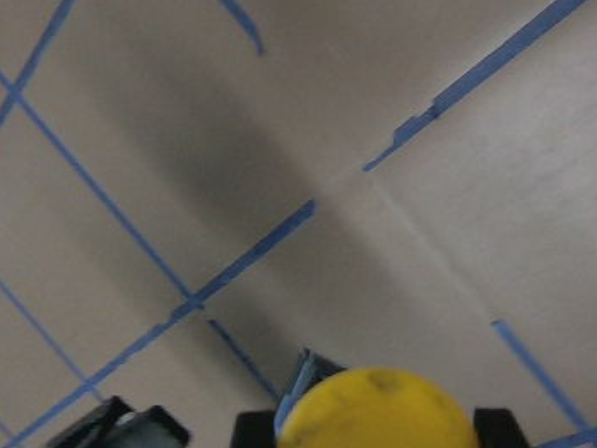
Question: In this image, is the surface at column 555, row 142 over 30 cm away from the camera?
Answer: yes

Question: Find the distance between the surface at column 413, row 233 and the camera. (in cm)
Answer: I'd say 54 cm.

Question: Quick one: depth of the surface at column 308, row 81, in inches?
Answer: It's 21 in away.

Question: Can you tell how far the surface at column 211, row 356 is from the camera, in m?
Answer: Close to 0.73 m.

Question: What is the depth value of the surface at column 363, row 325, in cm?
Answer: The camera is 61 cm from the surface at column 363, row 325.

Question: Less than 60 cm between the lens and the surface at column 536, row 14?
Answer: yes

